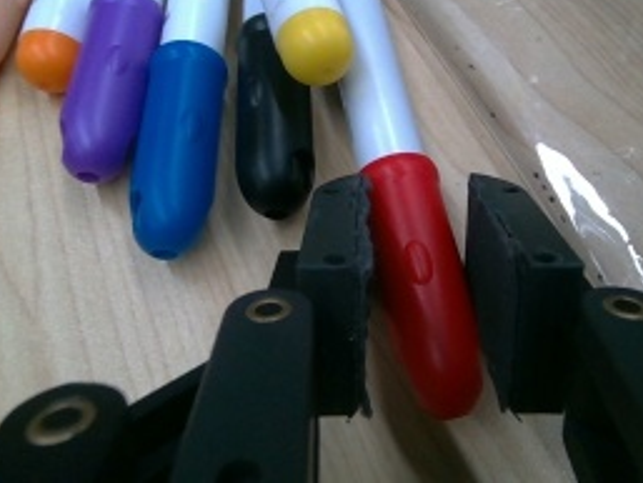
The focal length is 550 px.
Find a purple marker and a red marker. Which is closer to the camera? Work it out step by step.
Purple marker: at (123, 26), depth ≈ 12.3 cm
Red marker: at (419, 259), depth ≈ 8.3 cm
Comparison: 8.3 < 12.3
Closer: red marker
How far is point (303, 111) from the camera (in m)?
0.115
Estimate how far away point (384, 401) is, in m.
0.099
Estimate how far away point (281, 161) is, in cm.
10.7
